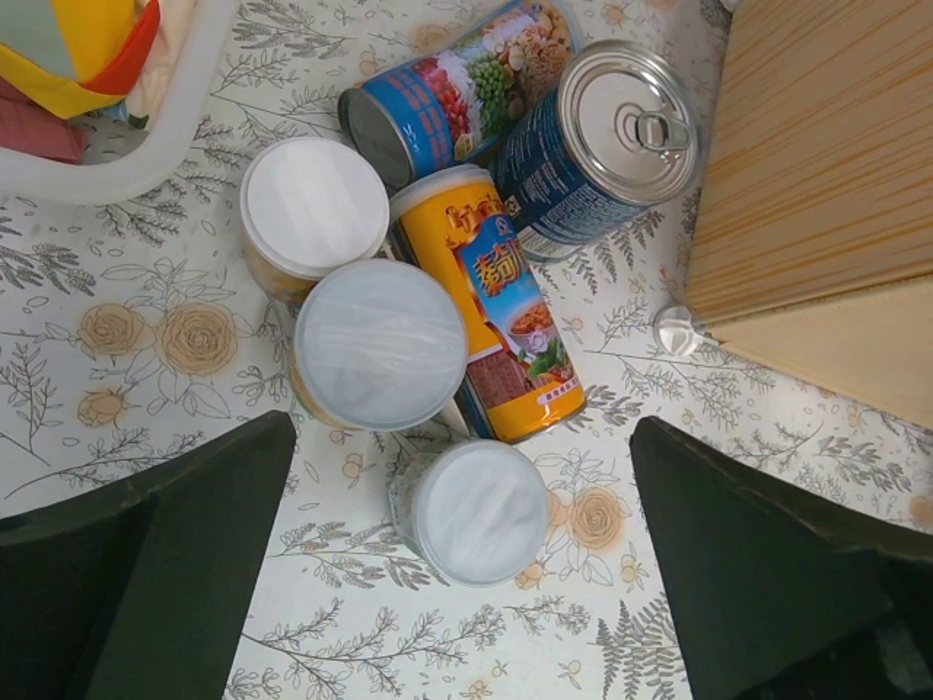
Q: If a function returns true when its first argument is farther from the camera, does `check(the white knob, the short pale-lidded can near (474, 511))` return true?
A: yes
Q: For a person standing opposite the camera and facing it, which side of the orange-yellow can near (503, 328) is the white knob on from their point of view, left or right?
A: left
Q: If this photo were printed on thin paper and viewed from the back against a light, which side would the white knob be on, left or right?
A: left
Q: If this image loads line by line from the bottom up, which of the orange-yellow can near (503, 328) or the short pale-lidded can near (474, 511) appears on screen first?
A: the short pale-lidded can
Q: If the image were displayed upside down on a monitor, which of the white knob or the short pale-lidded can near (474, 511) would a viewer see further up the screen?
A: the short pale-lidded can
Q: Which fits the blank to make this false, farther from or closer to: 'the short pale-lidded can near (474, 511) is ___ the camera than the white knob'?
A: farther from
